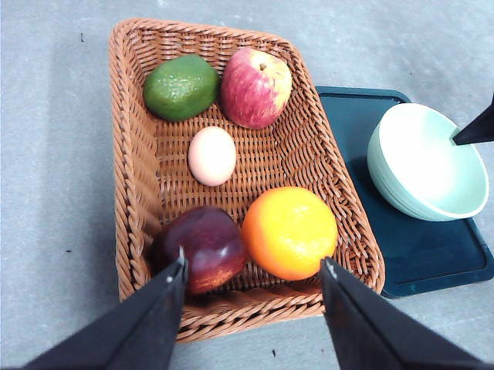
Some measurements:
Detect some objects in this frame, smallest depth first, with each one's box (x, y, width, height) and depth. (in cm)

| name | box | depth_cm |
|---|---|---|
| red apple | [149, 207, 98, 88] | 24.2 |
| orange fruit | [242, 187, 95, 94] | 26.7 |
| brown wicker basket | [110, 19, 274, 322] | 31.0 |
| green avocado | [143, 54, 76, 67] | 32.2 |
| red apple | [220, 48, 72, 81] | 33.0 |
| dark teal tray | [317, 86, 177, 212] | 37.3 |

